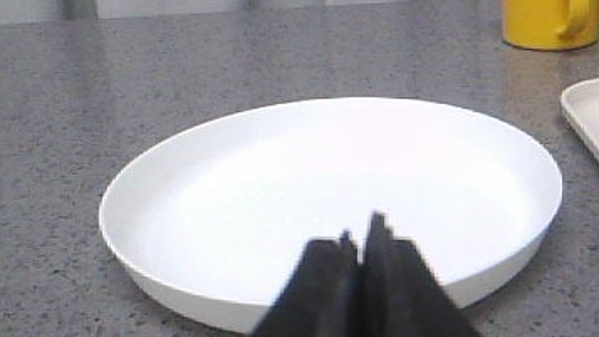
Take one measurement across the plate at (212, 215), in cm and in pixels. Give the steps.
Actual span ≈ 17.7 cm
Edges: (102, 236), (561, 182)
Apparent span = √((561 - 102)² + (236 - 182)²) = 462 px
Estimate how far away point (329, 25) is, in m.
0.663
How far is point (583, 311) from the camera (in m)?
0.275
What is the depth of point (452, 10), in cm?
68.8
